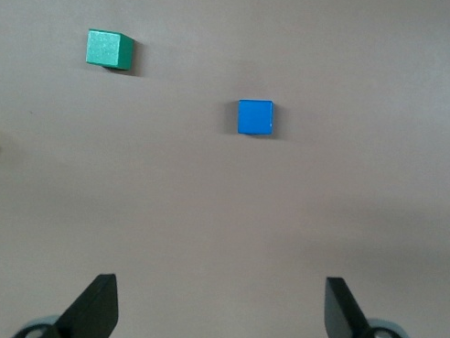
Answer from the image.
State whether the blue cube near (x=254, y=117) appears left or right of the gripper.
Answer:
Right.
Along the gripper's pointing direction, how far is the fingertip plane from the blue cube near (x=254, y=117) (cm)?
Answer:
Approx. 37.5 centimeters.
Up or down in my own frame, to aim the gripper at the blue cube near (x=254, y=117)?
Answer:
Up.
